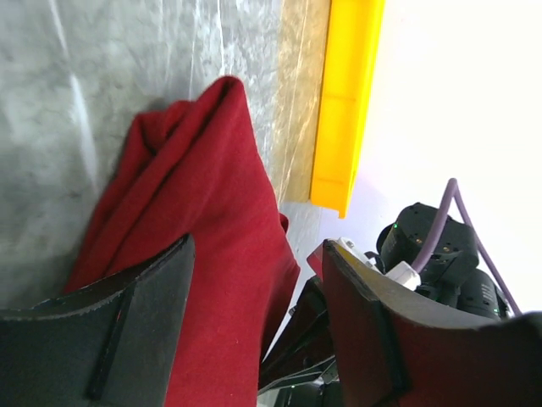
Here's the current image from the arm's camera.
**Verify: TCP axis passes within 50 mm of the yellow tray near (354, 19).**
no

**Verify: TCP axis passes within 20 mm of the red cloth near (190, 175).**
no

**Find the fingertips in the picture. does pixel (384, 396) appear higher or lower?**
lower

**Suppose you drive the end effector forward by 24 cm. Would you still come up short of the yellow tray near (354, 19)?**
yes

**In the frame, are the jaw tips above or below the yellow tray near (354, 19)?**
below

